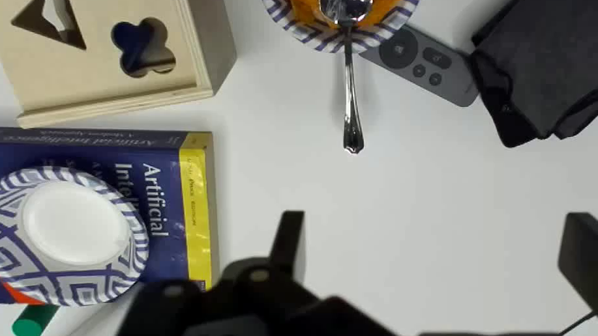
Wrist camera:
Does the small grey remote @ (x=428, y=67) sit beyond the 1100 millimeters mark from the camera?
No.
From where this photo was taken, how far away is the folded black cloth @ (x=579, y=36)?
~450 millimeters.
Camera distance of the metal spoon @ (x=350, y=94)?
~454 millimeters.
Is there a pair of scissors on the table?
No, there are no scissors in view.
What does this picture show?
A robot's or hand-held gripper reaches over a white tabletop holding a book, patterned paper dishes, a spoon, a remote, a black cloth and a wooden box with shaped holes.
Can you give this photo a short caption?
Household items on a white table
